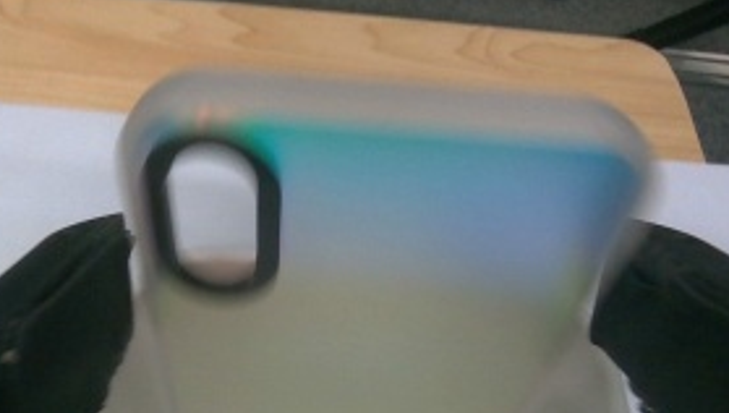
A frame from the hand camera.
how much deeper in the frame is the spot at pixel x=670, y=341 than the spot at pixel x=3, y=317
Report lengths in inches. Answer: around 0.8 in
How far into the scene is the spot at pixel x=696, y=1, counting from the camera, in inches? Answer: around 52.9 in
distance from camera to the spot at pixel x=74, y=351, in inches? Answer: around 2.8 in
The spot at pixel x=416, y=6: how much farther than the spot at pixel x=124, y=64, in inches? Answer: around 38.0 in
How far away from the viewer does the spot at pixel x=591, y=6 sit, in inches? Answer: around 51.1 in
